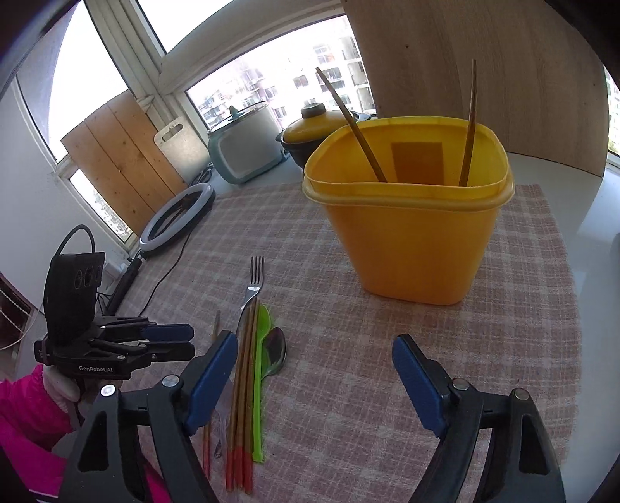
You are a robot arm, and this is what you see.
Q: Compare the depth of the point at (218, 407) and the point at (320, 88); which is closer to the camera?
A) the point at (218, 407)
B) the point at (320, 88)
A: A
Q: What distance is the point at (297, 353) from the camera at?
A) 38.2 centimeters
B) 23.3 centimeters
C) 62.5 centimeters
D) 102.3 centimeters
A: B
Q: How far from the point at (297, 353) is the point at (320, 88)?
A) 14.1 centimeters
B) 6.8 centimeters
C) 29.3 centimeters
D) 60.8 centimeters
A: D
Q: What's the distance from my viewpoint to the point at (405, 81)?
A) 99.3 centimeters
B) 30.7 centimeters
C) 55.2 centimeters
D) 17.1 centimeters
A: B
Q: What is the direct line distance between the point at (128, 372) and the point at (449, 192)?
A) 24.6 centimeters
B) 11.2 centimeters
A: A
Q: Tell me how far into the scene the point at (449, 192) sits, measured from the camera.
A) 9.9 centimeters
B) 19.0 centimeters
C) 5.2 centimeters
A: A
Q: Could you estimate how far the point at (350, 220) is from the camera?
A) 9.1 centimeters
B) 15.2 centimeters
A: B
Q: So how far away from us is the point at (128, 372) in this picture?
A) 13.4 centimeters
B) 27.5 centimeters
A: A
